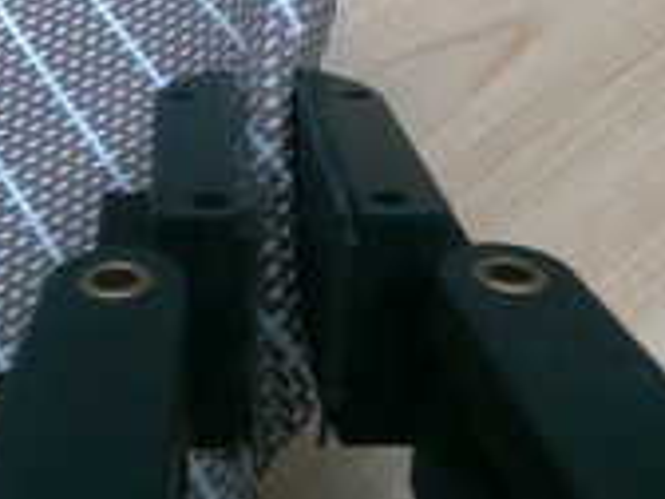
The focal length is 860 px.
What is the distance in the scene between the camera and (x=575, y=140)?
13.3cm

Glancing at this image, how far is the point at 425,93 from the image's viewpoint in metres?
0.13

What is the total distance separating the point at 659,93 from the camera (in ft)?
0.45

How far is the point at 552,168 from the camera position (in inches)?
5.14

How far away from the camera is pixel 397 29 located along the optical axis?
135 mm

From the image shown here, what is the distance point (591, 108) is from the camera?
0.14 m

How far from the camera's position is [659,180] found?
133 millimetres
